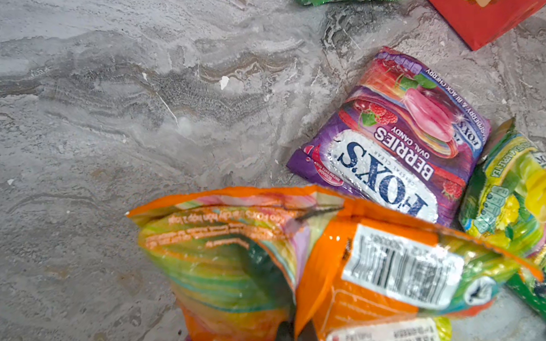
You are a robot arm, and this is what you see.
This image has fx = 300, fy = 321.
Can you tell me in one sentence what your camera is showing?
Several colourful packets, including a purple bag of Fox's Berries candy and a large orange bag, lie on a grey marble-patterned surface.
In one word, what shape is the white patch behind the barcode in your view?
Rectangular
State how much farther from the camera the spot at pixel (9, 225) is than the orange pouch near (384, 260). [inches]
4.4 inches
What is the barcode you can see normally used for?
It is scanned to identify a product, such as at a shop checkout.
